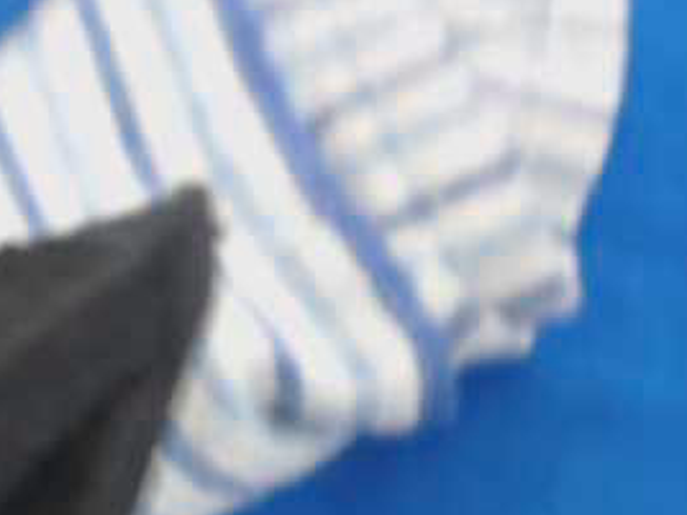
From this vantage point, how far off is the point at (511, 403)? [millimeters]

Its depth is about 324 mm.

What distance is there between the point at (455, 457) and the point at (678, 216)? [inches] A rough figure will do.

I'd say 3 in.

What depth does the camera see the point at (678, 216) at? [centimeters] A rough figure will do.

Around 34 cm.

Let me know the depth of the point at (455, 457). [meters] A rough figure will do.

Looks like 0.32 m.

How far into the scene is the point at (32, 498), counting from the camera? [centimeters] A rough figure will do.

Depth: 14 cm.

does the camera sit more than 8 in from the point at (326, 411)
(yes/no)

Yes

